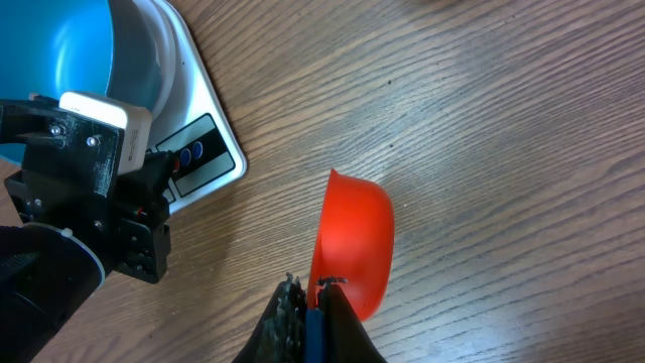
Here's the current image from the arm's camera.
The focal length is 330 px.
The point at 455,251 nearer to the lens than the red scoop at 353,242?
no
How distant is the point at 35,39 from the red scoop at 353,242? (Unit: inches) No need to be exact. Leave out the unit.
14
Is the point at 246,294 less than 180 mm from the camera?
no
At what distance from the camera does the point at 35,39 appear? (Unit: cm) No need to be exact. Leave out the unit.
29
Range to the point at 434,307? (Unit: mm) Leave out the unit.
261
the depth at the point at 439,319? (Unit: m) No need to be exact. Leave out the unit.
0.26
